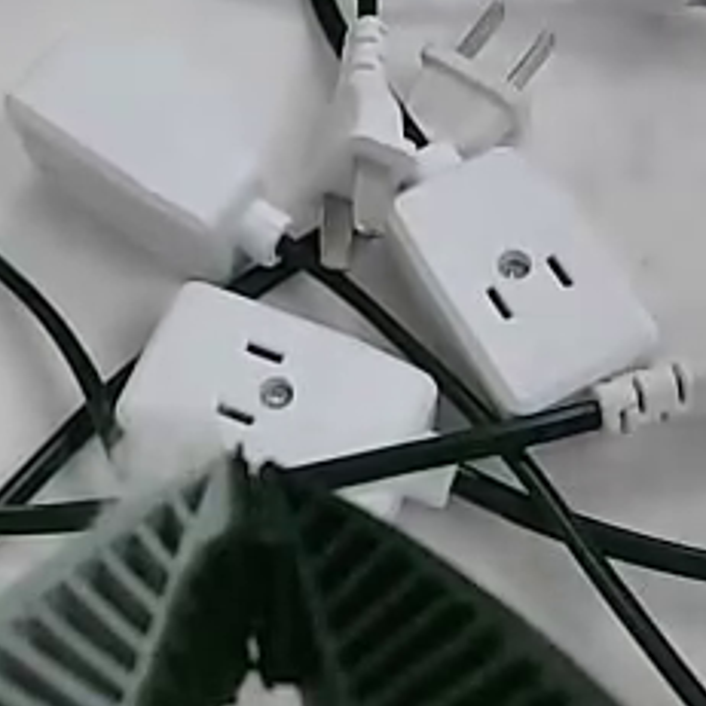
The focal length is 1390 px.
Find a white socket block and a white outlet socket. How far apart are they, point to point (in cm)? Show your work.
White socket block: pixel (502, 255), depth: about 21.9 cm
White outlet socket: pixel (246, 377), depth: about 21.6 cm
Difference across the image: about 4.5 cm
Depth difference = 21.9 - 21.6 = 0.3 cm
Straight-line distance = sqrt(difference across the image^2 + depth difference^2) = sqrt(4.5^2 + 0.3^2) = 4.5 cm
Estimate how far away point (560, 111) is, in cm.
24.5
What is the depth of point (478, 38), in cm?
25.0
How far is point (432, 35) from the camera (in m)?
0.252
